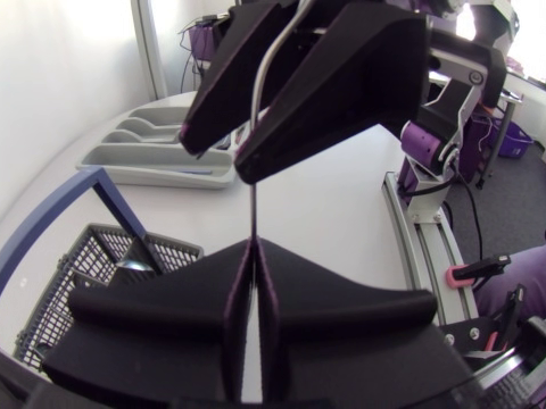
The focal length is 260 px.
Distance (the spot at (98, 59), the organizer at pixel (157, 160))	0.647 m
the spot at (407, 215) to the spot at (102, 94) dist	1.054 m
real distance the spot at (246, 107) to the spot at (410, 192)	0.299 m
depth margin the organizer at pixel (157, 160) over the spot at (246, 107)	0.393 m
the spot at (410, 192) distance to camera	0.323 m
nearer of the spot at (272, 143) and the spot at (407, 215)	the spot at (272, 143)
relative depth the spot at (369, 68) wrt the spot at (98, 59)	-0.614 m
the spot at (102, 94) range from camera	0.775 m
